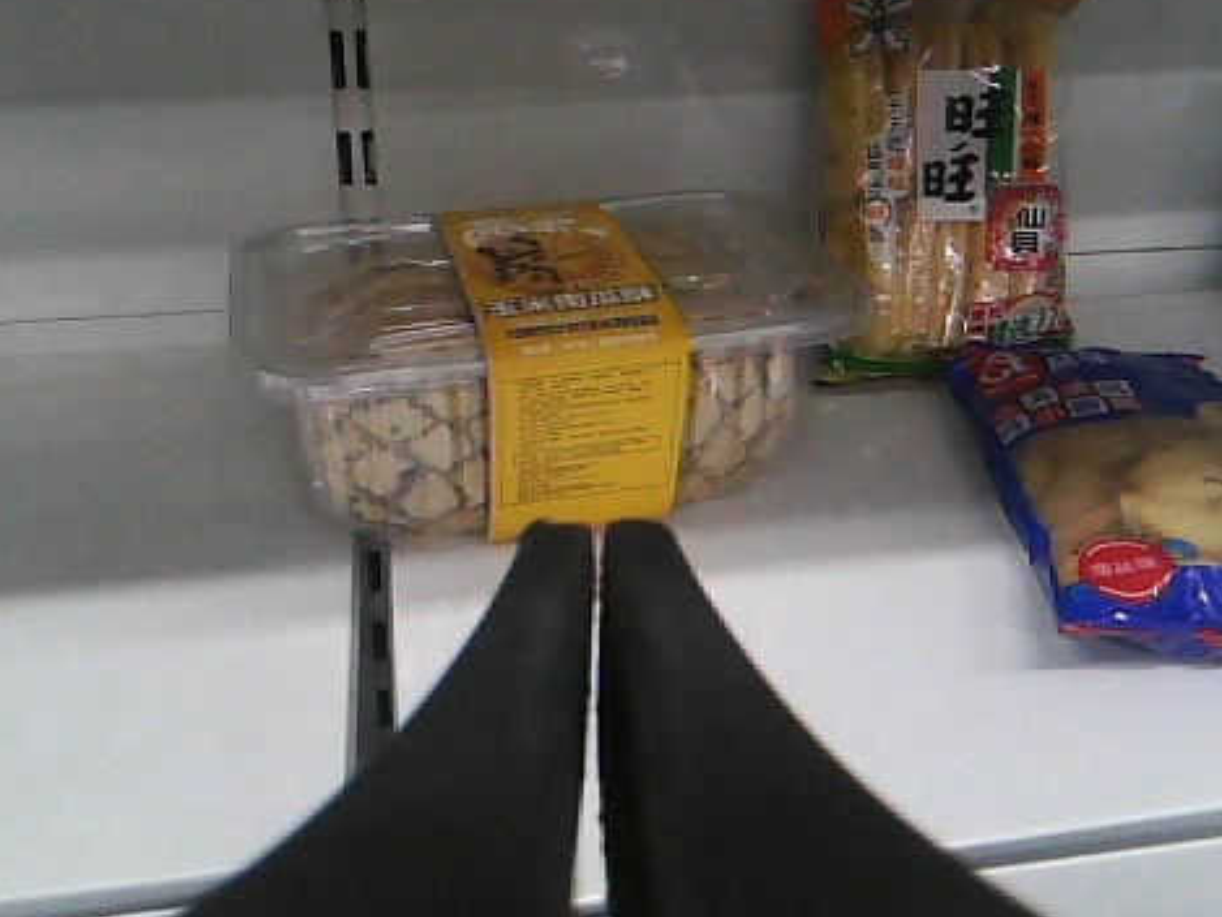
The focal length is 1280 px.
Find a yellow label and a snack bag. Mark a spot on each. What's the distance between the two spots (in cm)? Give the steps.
Yellow label: pixel (584, 334), depth ≈ 46.5 cm
Snack bag: pixel (939, 168), depth ≈ 60.5 cm
Gap across the image ≈ 18.1 cm
Depth gap = 60.5 - 46.5 = 14.0 cm
Distance = √(gap across the image² + depth gap²) = √(18.1² + 14.0²) = 22.9 cm
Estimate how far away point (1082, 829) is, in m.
0.376
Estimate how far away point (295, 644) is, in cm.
44.0
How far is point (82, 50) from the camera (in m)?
0.592
